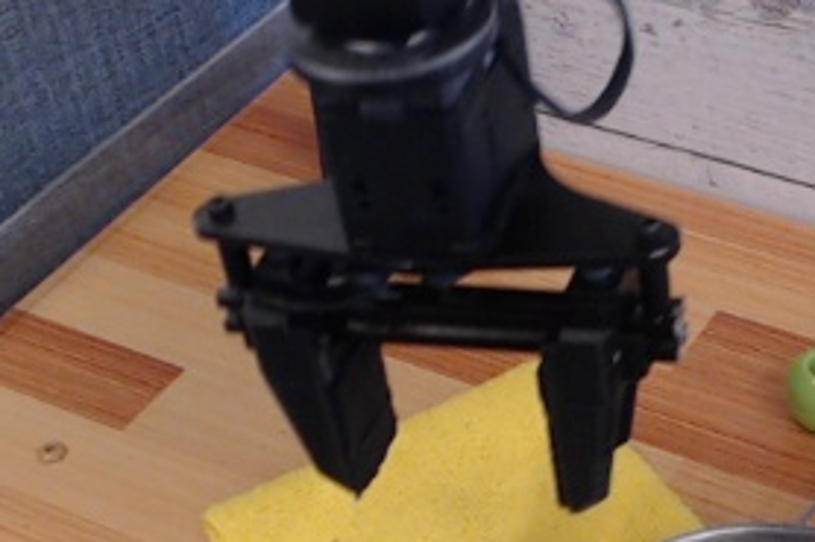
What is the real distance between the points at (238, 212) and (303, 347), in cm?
3.1
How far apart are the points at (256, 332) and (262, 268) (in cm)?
1.3
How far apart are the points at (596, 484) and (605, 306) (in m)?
0.043
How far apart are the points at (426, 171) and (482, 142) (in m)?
0.014
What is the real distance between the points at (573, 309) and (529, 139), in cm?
4.1
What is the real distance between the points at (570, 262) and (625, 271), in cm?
1.6
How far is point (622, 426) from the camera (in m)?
0.398
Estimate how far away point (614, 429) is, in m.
0.370
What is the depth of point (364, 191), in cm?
34.4
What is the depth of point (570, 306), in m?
0.358
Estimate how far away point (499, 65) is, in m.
0.350
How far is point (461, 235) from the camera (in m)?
0.346
